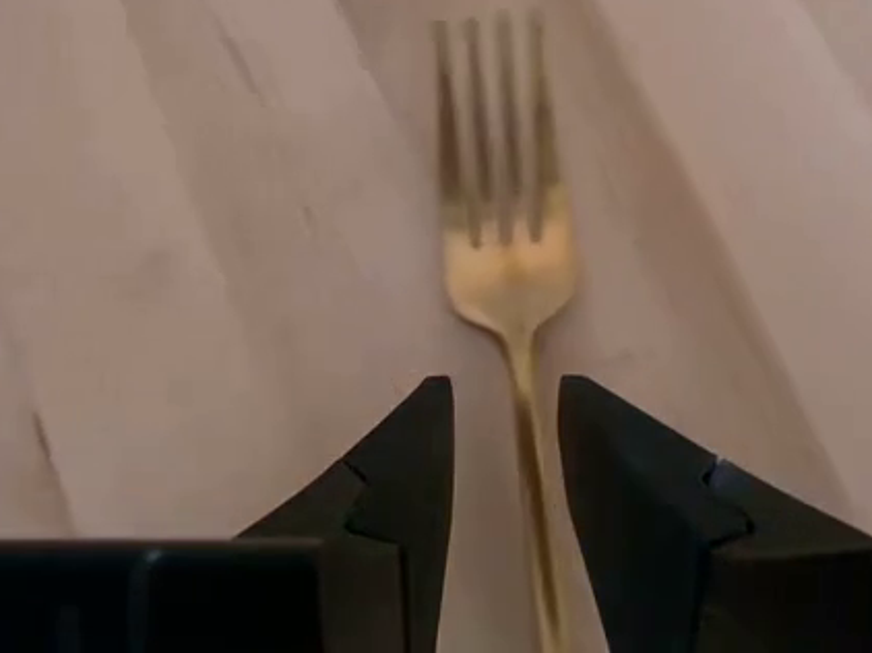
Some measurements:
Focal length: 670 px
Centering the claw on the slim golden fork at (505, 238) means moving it 0.0 centimetres left and 1.8 centimetres up.
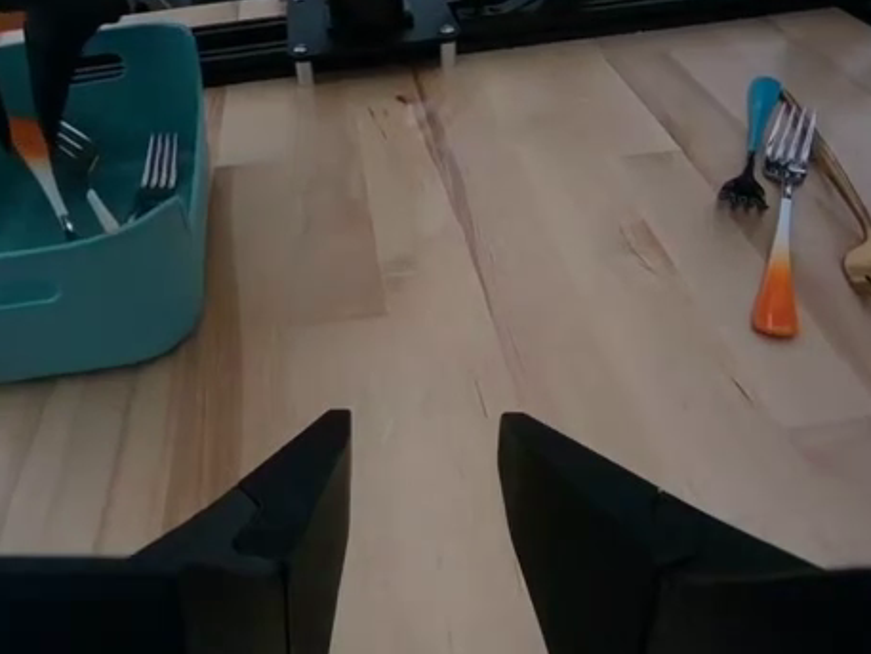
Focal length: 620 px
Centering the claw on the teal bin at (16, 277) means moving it 14.0 centimetres left and 0.2 centimetres up.
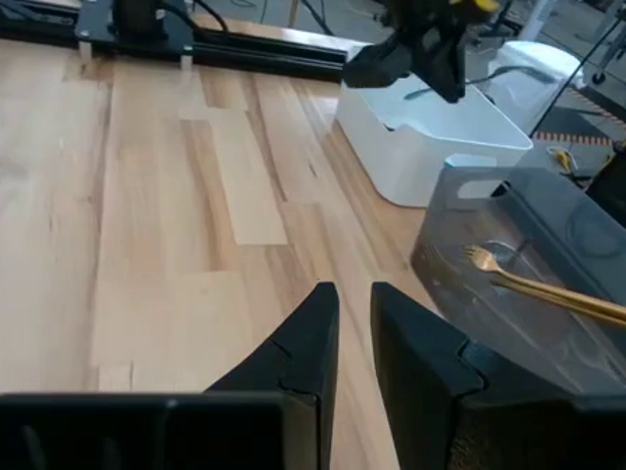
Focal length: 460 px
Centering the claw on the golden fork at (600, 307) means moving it 18.2 centimetres right and 10.7 centimetres down.
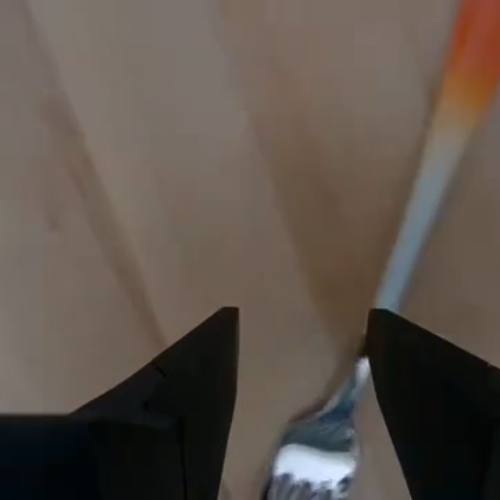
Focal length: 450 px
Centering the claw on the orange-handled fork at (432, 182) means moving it 3.7 centimetres right and 3.1 centimetres up.
